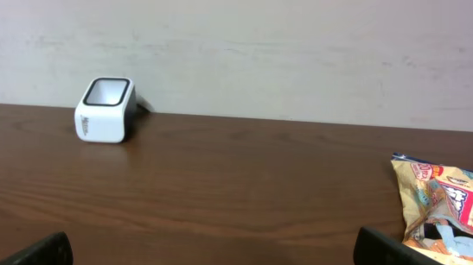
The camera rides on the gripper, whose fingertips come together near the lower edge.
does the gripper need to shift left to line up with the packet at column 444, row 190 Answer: No
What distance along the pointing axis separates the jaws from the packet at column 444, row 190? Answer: 222 millimetres or so.
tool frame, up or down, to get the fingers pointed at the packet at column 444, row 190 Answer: Move down.
